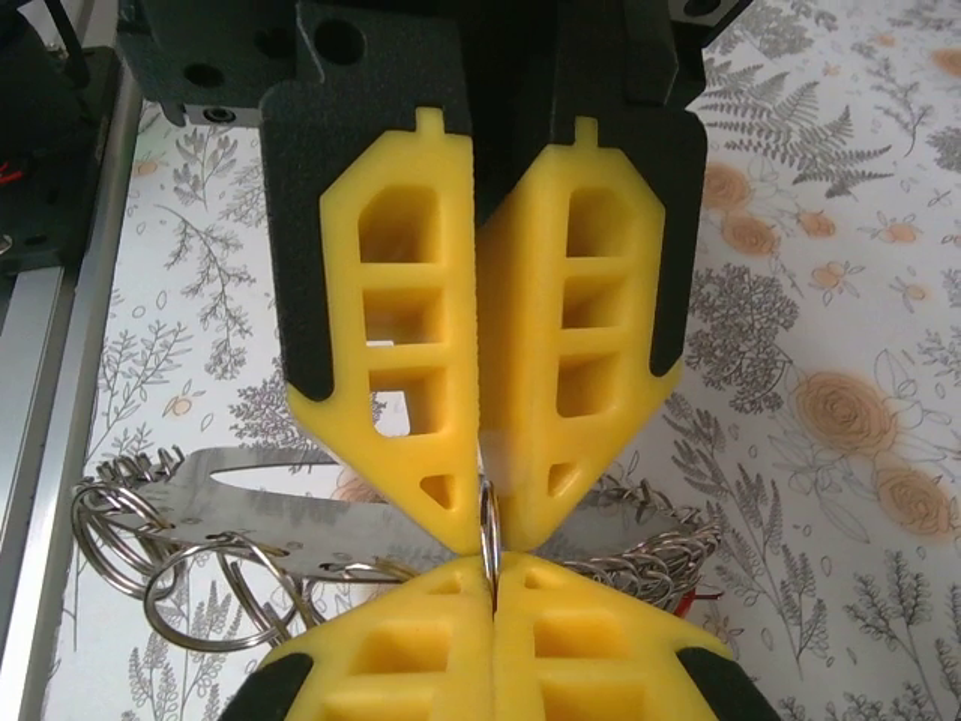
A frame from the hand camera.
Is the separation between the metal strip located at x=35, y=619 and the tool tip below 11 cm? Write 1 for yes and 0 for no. 0
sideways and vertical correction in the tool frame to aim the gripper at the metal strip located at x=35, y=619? 15.5 cm to the left; 9.3 cm down
